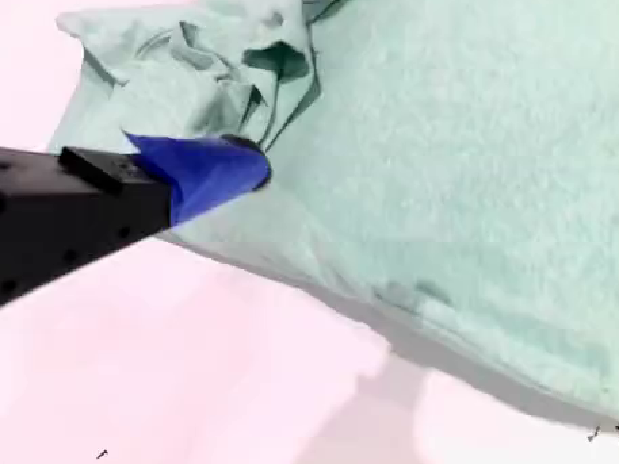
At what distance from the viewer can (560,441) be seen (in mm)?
139

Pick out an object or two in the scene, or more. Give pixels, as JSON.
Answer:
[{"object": "t-shirt", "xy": [509, 145]}]

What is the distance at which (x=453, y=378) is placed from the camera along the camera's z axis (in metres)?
0.157

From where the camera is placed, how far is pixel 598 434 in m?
0.136

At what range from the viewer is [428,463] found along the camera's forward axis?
0.505ft

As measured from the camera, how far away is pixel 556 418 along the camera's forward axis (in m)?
0.141

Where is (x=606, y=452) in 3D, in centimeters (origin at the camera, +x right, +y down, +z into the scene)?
(6.5, 5.2, 13.4)

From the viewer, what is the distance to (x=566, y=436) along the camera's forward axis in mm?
139

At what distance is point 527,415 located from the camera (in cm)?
14.5

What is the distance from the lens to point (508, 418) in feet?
0.482
